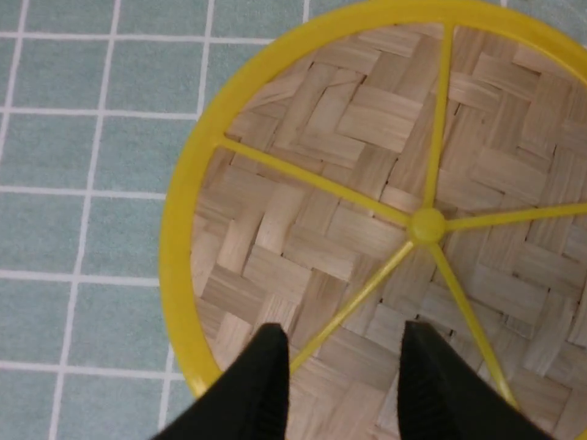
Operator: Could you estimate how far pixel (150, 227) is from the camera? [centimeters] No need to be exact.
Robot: 25 cm.
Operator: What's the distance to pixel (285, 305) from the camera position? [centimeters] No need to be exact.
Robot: 22 cm.
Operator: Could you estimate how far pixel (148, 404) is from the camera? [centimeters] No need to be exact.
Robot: 24 cm.
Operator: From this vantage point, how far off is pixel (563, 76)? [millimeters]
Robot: 232 mm.
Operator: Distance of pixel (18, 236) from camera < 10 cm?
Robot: No.
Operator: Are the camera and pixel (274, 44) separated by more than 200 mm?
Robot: Yes.
